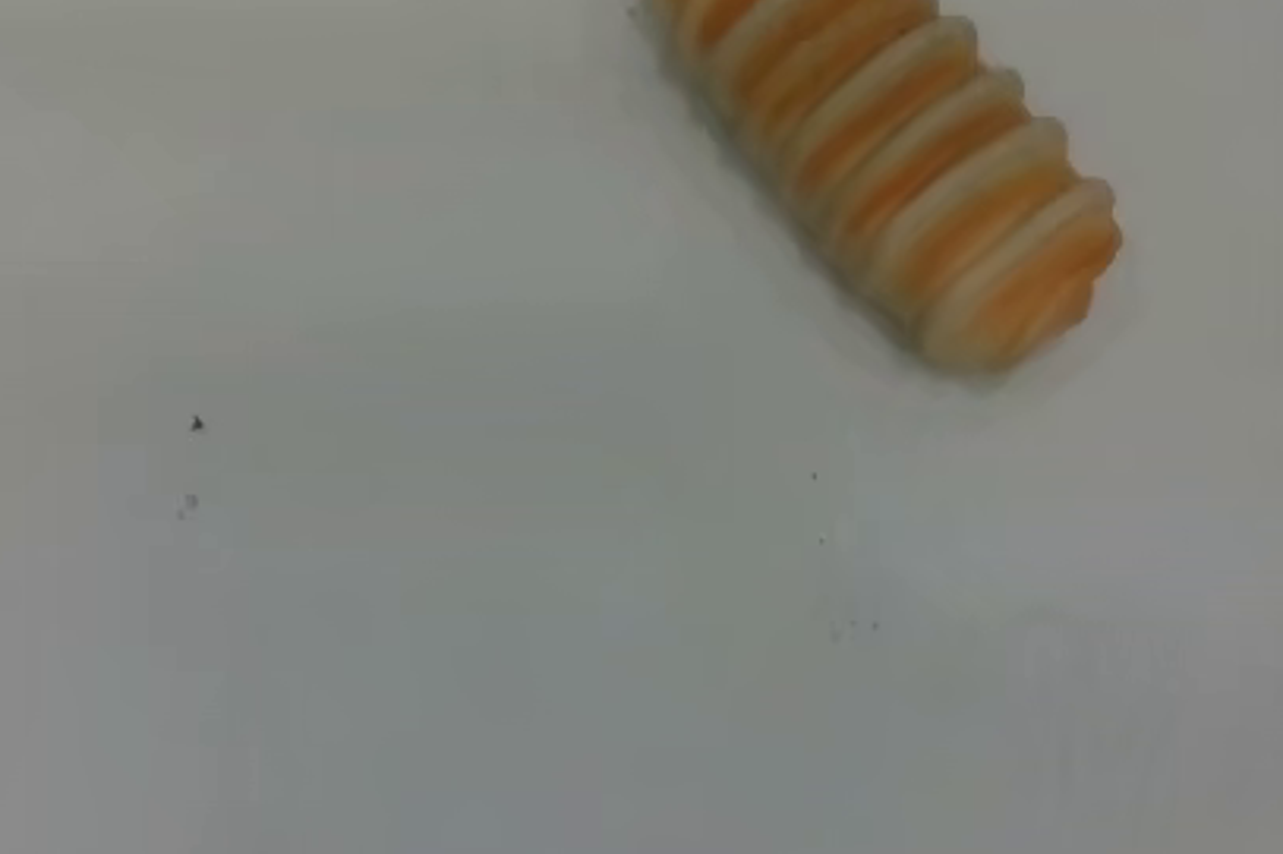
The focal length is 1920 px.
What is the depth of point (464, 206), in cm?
49.9
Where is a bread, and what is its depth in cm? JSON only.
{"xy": [884, 108], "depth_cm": 47.2}
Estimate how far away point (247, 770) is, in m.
0.449
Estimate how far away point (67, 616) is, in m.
0.458
